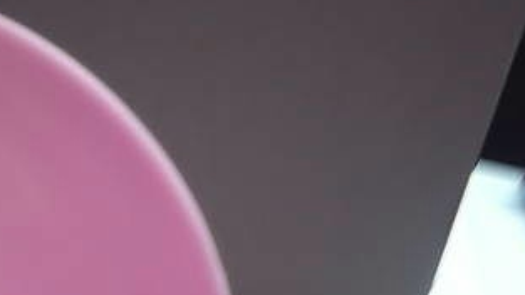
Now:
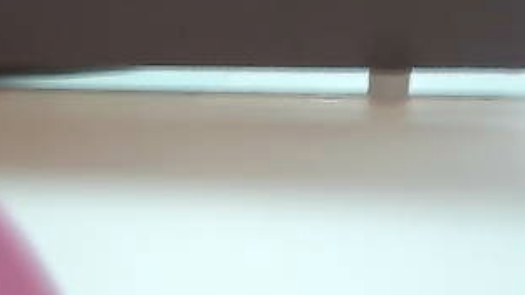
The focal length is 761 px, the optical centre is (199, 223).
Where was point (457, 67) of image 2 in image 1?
out of view
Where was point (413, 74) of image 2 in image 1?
out of view
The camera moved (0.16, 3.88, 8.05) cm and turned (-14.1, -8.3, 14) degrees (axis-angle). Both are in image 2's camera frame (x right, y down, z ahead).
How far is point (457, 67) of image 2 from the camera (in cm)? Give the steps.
Match in image 1: out of view, so can't triangulate
Depth by eye ≈ 41.9 cm
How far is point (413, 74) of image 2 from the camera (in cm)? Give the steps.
Match in image 1: out of view, so can't triangulate
Depth by eye ≈ 43.9 cm
